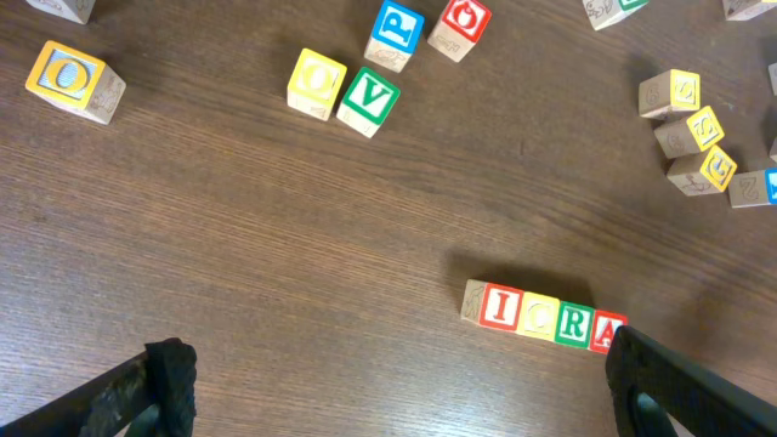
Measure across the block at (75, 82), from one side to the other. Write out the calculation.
Actual size ≈ 3.3 cm
Edges: (64, 109), (88, 56)
Size in pixels = √((88 − 64)² + (109 − 56)²) = 58 px
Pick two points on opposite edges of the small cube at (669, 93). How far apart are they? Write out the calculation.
Actual size ≈ 3.5 cm
Edges: (669, 71), (669, 113)
Size in pixels = 113 − 71 = 42 px
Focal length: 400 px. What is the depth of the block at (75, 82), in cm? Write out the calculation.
Distance = focal length × actual size ÷ size in pixels = 400 × 3.3 ÷ 58 = 22.8 cm
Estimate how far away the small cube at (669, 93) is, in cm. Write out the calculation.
Distance = focal length × actual size ÷ size in pixels = 400 × 3.5 ÷ 42 = 33.3 cm
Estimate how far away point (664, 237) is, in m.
0.347
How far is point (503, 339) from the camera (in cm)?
30.3
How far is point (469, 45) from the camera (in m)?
0.283
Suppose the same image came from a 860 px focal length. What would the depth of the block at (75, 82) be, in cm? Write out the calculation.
Distance = focal length × actual size ÷ size in pixels = 860 × 3.3 ÷ 58 = 48.9 cm
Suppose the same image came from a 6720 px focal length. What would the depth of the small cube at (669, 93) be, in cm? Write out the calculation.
Distance = focal length × actual size ÷ size in pixels = 6720 × 3.5 ÷ 42 = 560.0 cm
